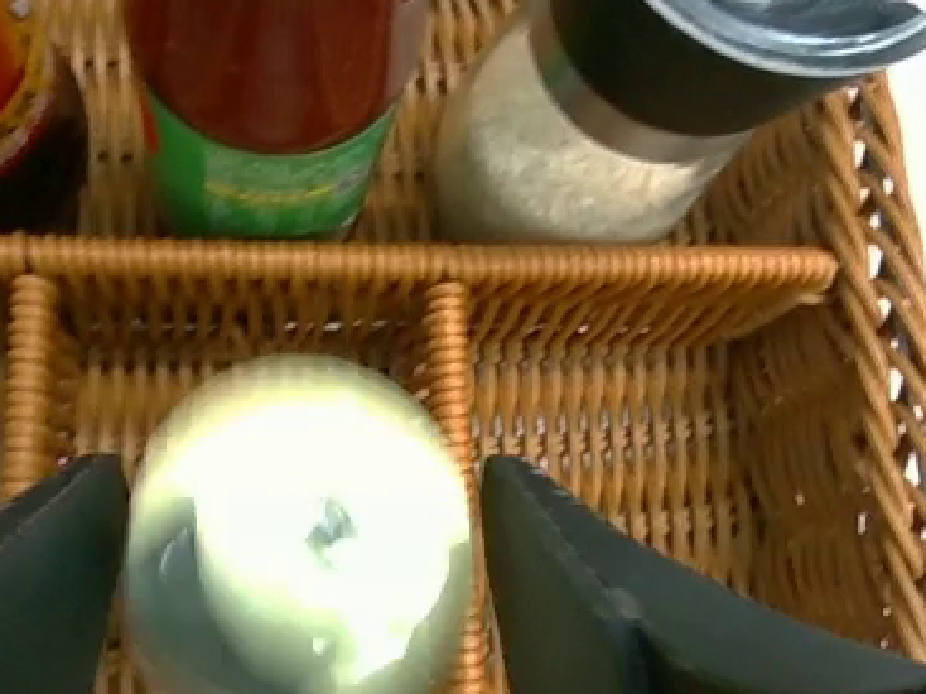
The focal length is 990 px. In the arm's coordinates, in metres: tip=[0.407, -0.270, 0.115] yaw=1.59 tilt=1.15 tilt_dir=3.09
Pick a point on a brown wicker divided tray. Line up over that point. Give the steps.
Brown wicker divided tray: pixel (727, 382)
Going straight down, the gripper lands at: (298, 479)
Gap right in the picture: about 0.122 m
Gap up in the picture: about 0.040 m
Picture right, in the arm's axes = (cos(yaw), sin(yaw)) = (cos(1.59), sin(1.59)) = (-0.019, 1.000)
Picture up, in the arm's axes = (-sin(yaw), cos(yaw)) = (-1.000, -0.019)
Move = gap right * picture right + gap up * picture up = 0.122 * (-0.019, 1.000) + 0.040 * (-1.000, -0.019) = (-0.042, 0.121) m
Goal = tip + move = (0.407, -0.270) + (-0.042, 0.121) = (0.365, -0.149) m
Length of the move = sqrt((-0.042)^2 + 0.121^2) = 0.128 m
Already lined up (within 0.02 m)? 0.128 >= 0.02, so no
